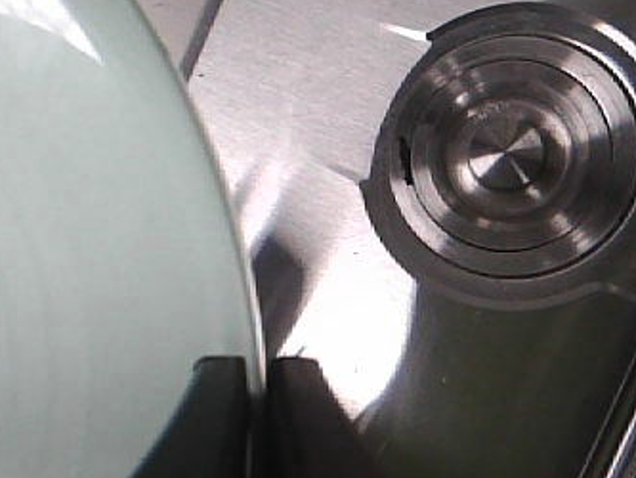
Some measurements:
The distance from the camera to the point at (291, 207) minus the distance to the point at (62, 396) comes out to 29.2 cm.
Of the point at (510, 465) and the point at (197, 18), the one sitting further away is the point at (197, 18).
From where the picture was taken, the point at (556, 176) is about 40.1 cm away.
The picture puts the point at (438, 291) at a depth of 41.4 cm.
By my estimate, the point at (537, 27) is 40.9 cm from the camera.
